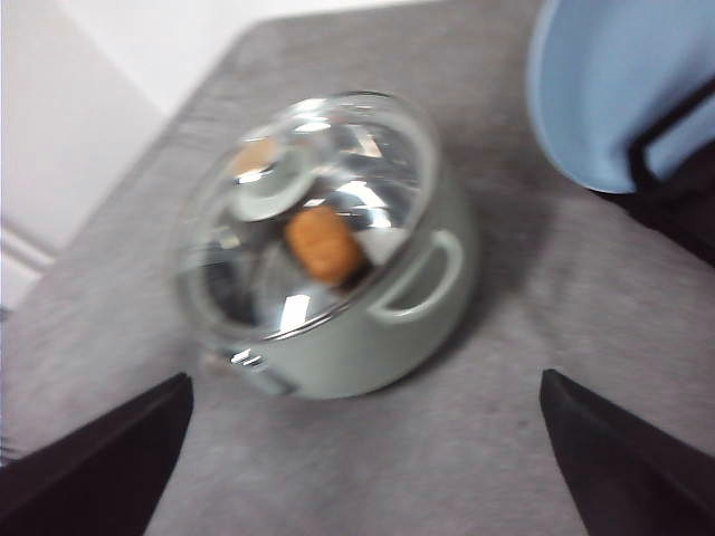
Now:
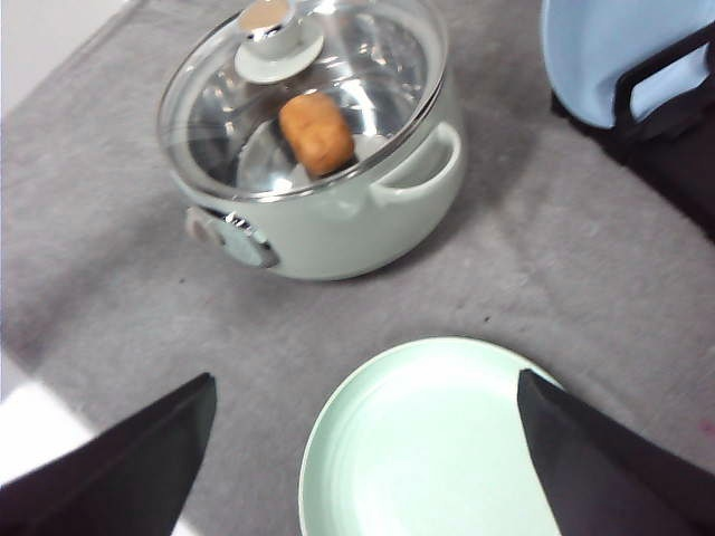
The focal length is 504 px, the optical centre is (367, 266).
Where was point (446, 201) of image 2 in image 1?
[459, 300]
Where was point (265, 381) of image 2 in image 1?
[299, 514]
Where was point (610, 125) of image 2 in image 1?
[630, 190]
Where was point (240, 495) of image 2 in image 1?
out of view
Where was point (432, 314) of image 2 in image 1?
[466, 423]
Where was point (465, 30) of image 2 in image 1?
[466, 108]
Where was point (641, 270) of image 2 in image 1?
[693, 350]
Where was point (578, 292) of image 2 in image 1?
[623, 383]
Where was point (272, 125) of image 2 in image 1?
[282, 245]
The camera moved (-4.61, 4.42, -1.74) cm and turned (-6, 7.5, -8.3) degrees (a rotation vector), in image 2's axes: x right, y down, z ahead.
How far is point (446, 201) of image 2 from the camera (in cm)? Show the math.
In image 1: (459, 300)
Lens distortion: small
Corrected for the turn = (459, 300) rotated by (6, -7.5, 8.3) degrees = (390, 255)
Parallax in x = 390 − 446 = -56 px
Pixels from centre = 390 − 367 = 23 px
Depth = (focal length × move right − pixels from centre × move ahead) ÷ parallax = (504 × (-4.61) − 23 × (-1.74)) ÷ (-56) = (-2323.44 − (-40.02)) ÷ (-56) = -2283.42 ÷ (-56) = 40.8 cm
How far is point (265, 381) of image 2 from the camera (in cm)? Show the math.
In image 1: (299, 514)
Lens distortion: small
Corrected for the turn = (299, 514) rotated by (6, -7.5, 8.3) degrees = (204, 441)
Parallax in x = 204 − 265 = -61 px
Pixels from centre = 204 − 367 = -163 px
Depth = (focal length × move right − pixels from centre × move ahead) ÷ parallax = (504 × (-4.61) − (-163) × (-1.74)) ÷ (-61) = (-2323.44 − 283.62) ÷ (-61) = -2607.06 ÷ (-61) = 42.7 cm
